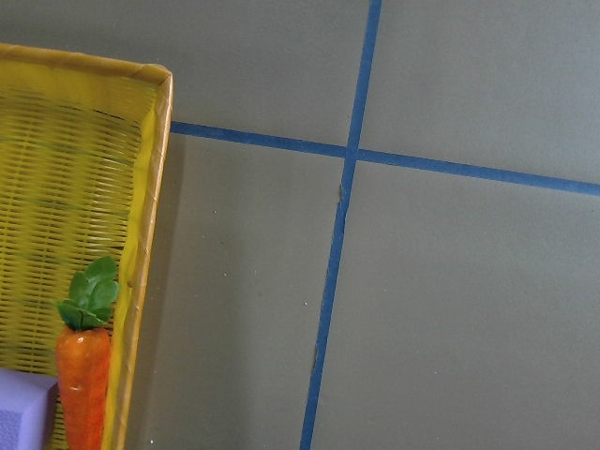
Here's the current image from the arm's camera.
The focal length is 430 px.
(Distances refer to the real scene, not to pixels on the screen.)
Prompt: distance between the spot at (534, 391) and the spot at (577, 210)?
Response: Estimated: 0.171 m.

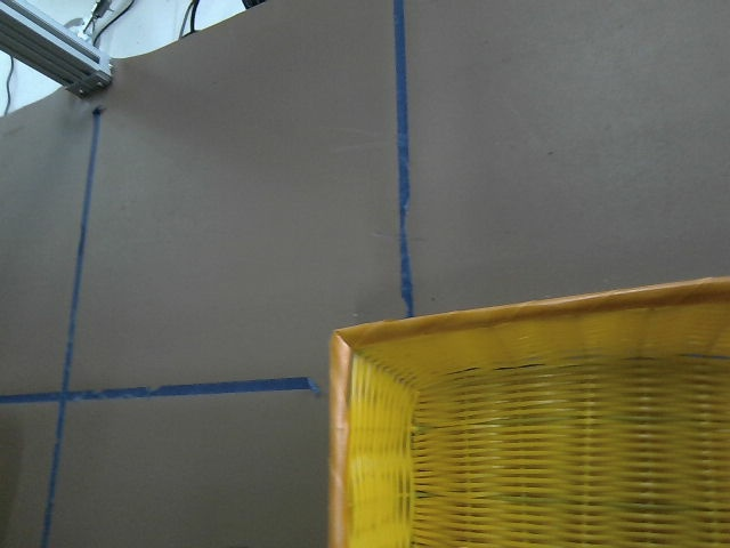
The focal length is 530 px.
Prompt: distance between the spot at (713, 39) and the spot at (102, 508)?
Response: Estimated: 0.641 m.

